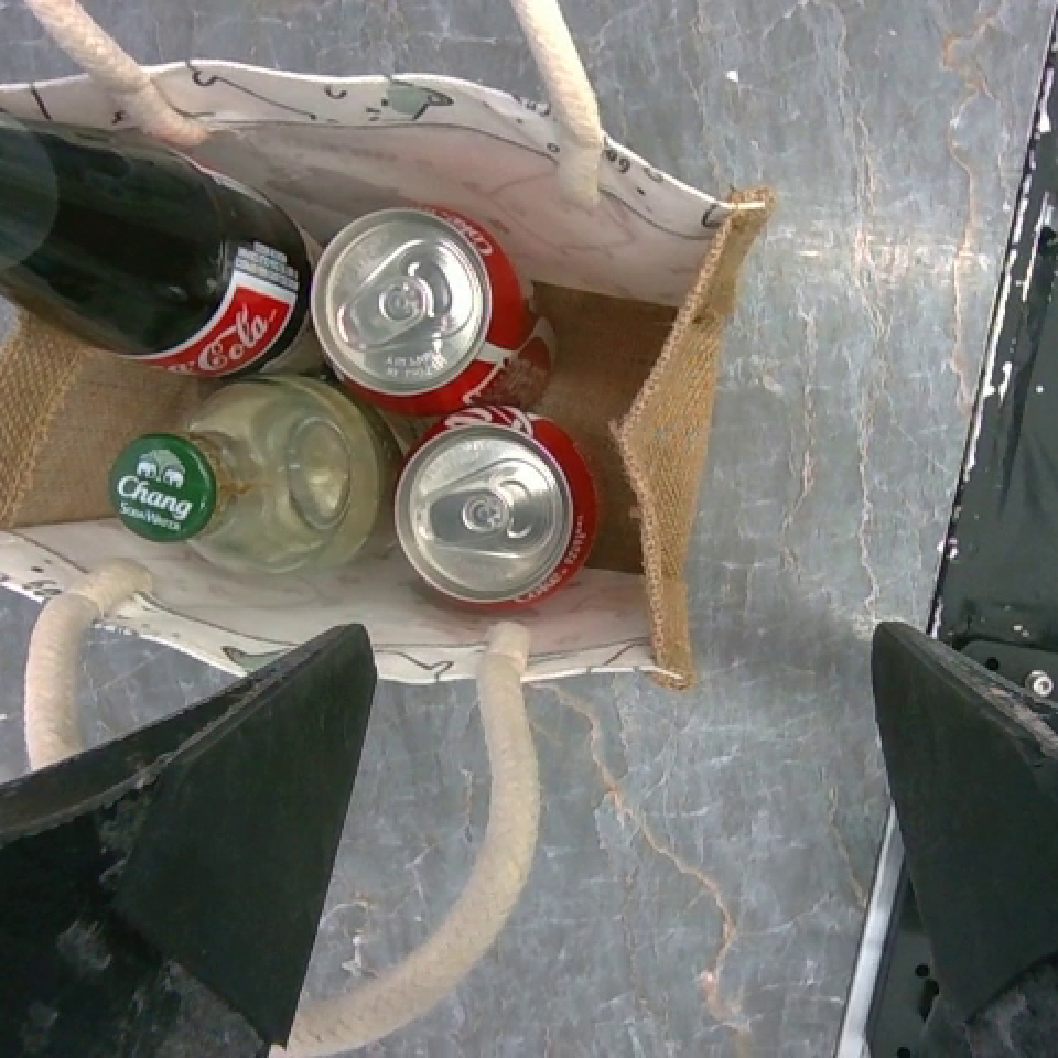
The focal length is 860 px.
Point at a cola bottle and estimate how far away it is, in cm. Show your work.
Position in the image: (144, 252)
Edge pixels: (78, 336), (143, 141)
Apparent size = sqrt((143 - 78)^2 + (336 - 141)^2) = 206 px
Real size: about 5.0 cm
Depth = focal length * real size / apparent size = 860 * 5.0 / 206 = 20.9 cm
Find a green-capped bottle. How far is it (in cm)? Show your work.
Position in the image: (276, 479)
Edge pixels: (255, 380), (255, 574)
Apparent size = 574 - 380 = 194 px
Real size: about 5.8 cm
Depth = focal length * real size / apparent size = 860 * 5.8 / 194 = 25.7 cm
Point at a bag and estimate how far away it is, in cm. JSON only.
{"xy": [633, 254], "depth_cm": 27.0}
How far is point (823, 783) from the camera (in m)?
0.38
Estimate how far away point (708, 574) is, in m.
0.37
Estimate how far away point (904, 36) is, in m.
0.35
